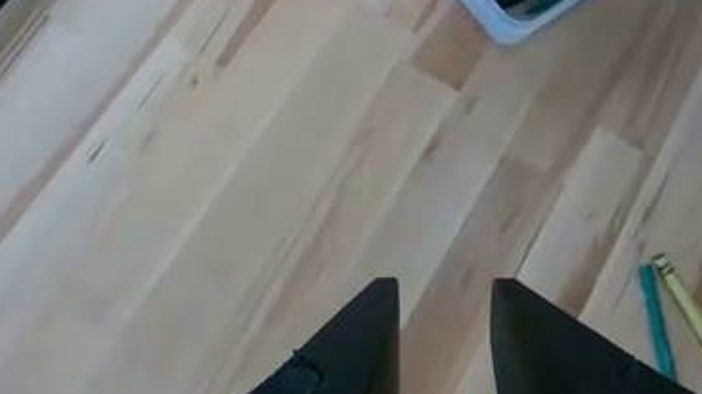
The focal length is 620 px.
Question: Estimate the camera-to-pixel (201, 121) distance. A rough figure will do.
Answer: 39 centimeters.

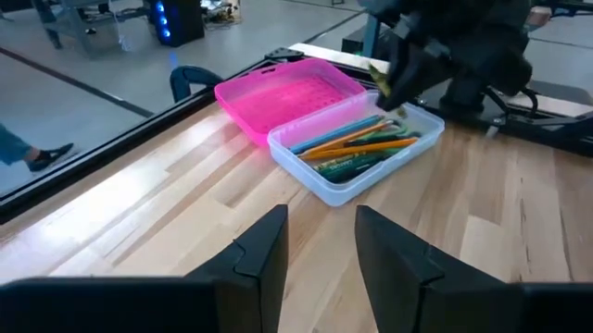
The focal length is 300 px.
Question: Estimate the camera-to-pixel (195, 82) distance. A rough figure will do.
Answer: 51 centimeters.

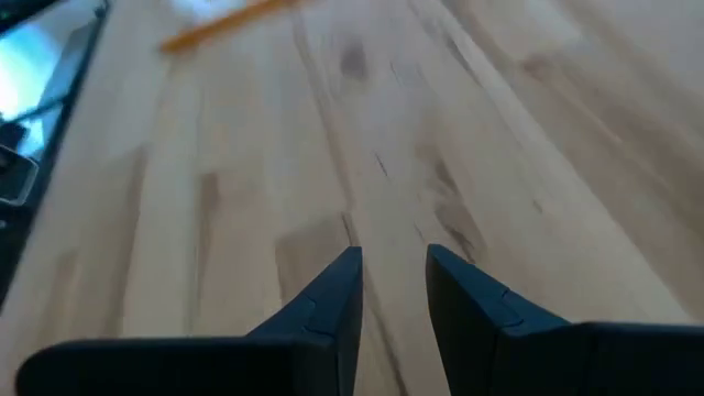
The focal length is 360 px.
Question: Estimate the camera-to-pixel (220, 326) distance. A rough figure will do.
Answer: 17 centimeters.

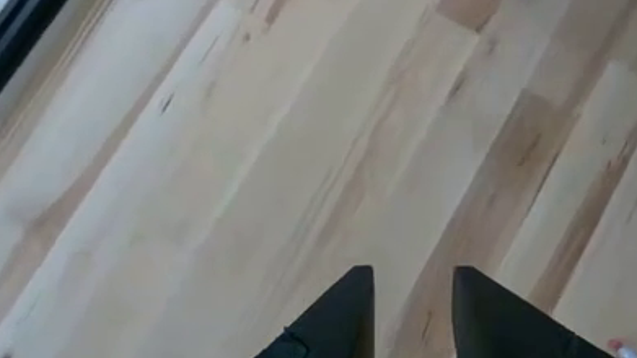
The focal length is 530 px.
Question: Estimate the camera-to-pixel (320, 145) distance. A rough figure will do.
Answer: 37 centimeters.

